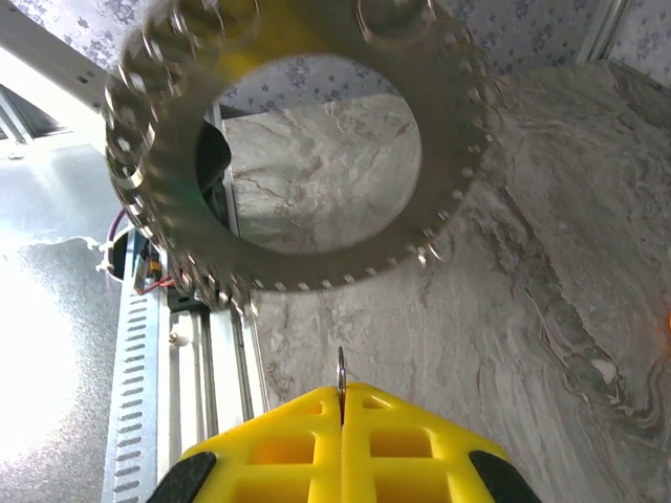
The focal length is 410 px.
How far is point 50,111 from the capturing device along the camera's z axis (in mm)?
349

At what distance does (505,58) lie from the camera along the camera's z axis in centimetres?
76.7

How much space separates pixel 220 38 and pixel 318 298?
30.9cm

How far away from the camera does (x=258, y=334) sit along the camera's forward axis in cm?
39.0

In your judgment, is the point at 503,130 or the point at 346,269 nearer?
the point at 346,269

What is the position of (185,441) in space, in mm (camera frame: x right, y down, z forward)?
(-123, 154, 329)

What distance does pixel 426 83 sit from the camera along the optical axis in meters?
0.14

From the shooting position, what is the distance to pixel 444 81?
0.460 ft

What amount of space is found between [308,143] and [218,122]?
161 mm

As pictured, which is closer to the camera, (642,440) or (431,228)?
(431,228)

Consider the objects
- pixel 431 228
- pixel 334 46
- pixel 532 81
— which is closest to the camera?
pixel 334 46

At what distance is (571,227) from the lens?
46.9 centimetres

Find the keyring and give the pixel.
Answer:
(304, 275)

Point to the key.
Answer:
(340, 369)

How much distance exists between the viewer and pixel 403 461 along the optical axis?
62 millimetres

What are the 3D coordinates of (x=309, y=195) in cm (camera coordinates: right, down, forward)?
(-3.4, -7.2, 52.1)

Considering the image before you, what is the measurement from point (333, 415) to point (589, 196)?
1.776 ft

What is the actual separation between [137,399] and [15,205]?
0.35 metres

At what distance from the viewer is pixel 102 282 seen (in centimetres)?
43.8
